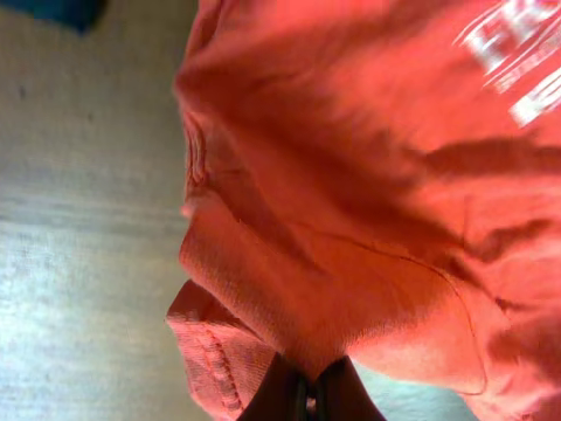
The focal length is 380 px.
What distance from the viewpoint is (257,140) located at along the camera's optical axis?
18.7 cm

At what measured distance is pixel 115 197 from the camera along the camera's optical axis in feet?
0.692

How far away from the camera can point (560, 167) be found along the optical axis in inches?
7.97

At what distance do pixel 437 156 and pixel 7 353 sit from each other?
0.291 metres

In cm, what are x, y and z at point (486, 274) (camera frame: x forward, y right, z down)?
(23.1, 13.2, 4.1)

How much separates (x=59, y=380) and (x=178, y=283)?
0.115 metres

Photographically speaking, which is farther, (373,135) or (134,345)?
(134,345)

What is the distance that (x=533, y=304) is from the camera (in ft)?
0.801

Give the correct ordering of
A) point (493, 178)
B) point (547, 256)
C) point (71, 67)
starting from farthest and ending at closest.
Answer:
1. point (547, 256)
2. point (493, 178)
3. point (71, 67)

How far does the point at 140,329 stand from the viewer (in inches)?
9.79

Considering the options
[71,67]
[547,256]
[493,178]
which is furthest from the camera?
[547,256]

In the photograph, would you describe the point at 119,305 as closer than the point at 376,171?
No

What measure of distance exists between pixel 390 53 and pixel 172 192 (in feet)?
0.438

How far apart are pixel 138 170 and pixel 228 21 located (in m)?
0.087

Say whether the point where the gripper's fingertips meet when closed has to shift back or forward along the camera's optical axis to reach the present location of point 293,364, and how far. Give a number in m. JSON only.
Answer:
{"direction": "back", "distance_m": 0.023}

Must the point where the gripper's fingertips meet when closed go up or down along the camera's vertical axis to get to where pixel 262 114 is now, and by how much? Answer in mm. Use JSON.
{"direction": "up", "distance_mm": 81}

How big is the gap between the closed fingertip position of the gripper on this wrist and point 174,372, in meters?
0.203

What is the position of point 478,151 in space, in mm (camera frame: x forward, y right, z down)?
(202, 110, -33)

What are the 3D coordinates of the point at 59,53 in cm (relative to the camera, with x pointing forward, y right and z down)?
(18.1, -10.0, -7.2)

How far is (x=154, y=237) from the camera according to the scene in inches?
8.71

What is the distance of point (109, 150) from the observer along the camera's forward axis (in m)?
0.200

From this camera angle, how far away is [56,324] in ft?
0.808

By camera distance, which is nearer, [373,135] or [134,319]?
[373,135]

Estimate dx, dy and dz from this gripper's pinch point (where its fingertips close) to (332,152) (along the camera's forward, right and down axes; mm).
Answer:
(105, 20, -64)

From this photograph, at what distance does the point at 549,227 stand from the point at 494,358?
98mm

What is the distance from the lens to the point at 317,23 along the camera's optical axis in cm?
17.3

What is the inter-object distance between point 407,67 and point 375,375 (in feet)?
0.696
